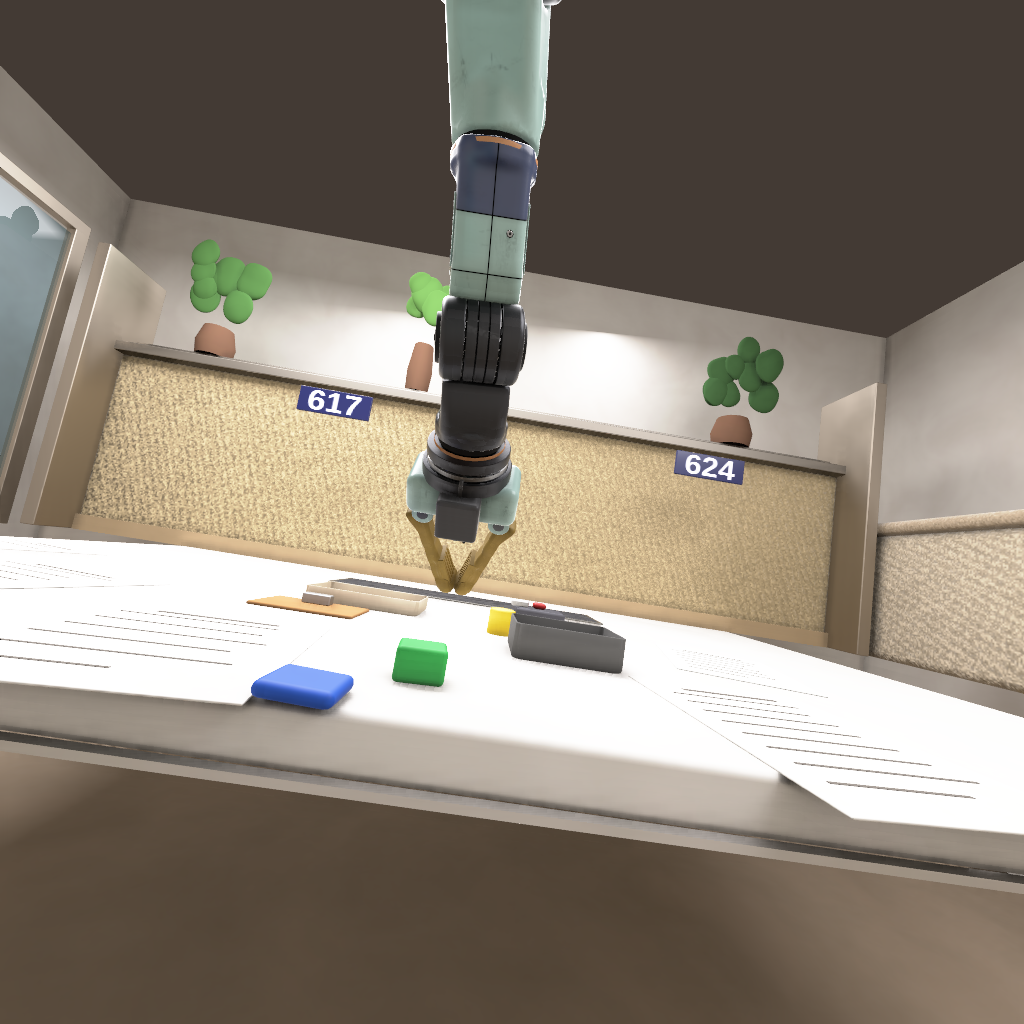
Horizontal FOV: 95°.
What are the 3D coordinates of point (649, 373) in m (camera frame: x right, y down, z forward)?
(0.811, -0.817, 2.751)

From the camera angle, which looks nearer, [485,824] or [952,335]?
[485,824]

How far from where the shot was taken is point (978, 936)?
54.93 inches

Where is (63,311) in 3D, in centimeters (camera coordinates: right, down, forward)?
(-180.8, -80.8, 188.0)

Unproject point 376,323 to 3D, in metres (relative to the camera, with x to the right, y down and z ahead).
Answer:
(-0.782, -1.088, 2.693)

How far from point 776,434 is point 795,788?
282.4cm

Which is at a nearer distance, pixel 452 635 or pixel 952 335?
pixel 452 635

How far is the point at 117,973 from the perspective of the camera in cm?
87.5

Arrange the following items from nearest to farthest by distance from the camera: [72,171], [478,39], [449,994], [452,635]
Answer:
1. [478,39]
2. [452,635]
3. [449,994]
4. [72,171]

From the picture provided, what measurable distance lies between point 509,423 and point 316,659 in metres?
1.61

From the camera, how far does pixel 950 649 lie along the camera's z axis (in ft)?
4.98

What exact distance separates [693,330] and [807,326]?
71.3 cm

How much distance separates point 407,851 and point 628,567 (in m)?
1.25

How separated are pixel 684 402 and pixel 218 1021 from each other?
114.20 inches

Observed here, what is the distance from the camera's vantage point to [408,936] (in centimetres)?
106.5

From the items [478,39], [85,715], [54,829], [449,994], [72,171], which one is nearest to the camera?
[478,39]

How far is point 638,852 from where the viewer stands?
61.01 inches

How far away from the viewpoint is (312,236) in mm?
2728

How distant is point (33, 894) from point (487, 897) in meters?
1.02

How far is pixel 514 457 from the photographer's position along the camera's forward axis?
197.9 cm

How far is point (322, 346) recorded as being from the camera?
2.66m

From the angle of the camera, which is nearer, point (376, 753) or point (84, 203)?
point (376, 753)

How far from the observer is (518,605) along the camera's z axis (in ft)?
3.43
